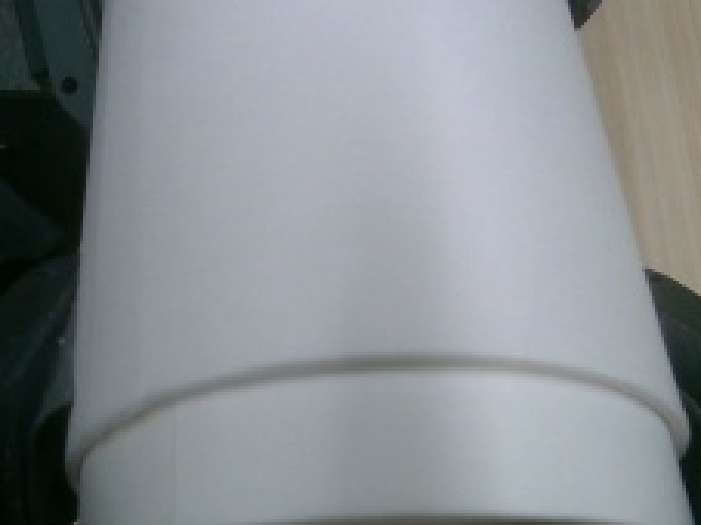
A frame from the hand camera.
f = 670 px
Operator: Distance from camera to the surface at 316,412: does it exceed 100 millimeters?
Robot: nope
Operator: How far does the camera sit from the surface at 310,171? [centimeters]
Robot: Looks like 6 centimeters.
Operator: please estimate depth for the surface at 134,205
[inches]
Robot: About 3 inches.
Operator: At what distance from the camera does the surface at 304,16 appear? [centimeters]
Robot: 7 centimeters or so.
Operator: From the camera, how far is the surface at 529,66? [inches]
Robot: The camera is 3 inches from the surface at 529,66.
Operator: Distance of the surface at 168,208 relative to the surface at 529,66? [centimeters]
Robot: ~4 centimeters
